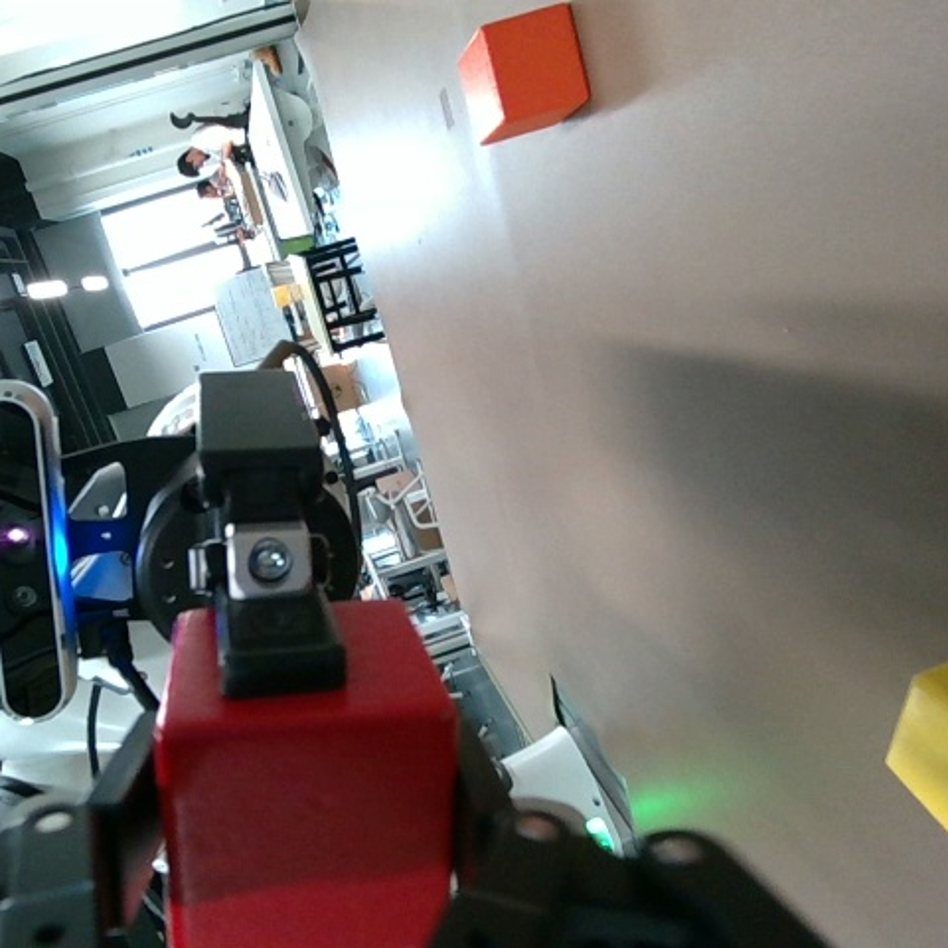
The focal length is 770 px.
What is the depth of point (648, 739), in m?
0.63
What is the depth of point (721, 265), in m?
0.33
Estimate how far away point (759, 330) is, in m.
0.32
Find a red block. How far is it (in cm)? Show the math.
Position in the image: (522, 68)
Opposite edges: (465, 90), (581, 57)
Apparent size = sqrt((581 - 465)**2 + (90 - 57)**2) = 121 px
Actual size ~ 6.4 cm
Distance from the camera = focal length * actual size / apparent size = 770 * 6.4 / 121 = 40.7 cm
